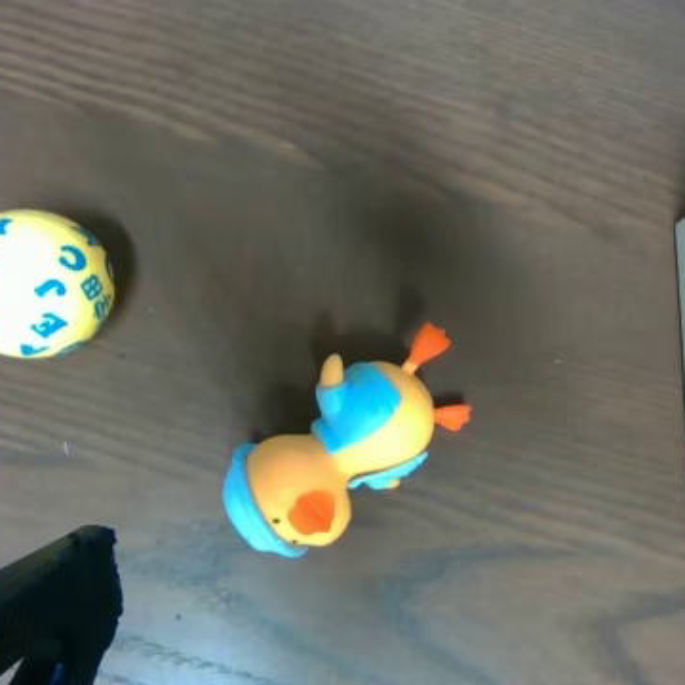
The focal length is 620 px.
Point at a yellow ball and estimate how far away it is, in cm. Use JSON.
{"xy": [25, 273], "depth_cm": 24.7}
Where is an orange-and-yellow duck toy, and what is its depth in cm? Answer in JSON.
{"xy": [295, 474], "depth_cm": 25.6}
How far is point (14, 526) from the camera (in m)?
0.276
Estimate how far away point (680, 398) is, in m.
0.351
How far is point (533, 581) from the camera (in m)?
0.310
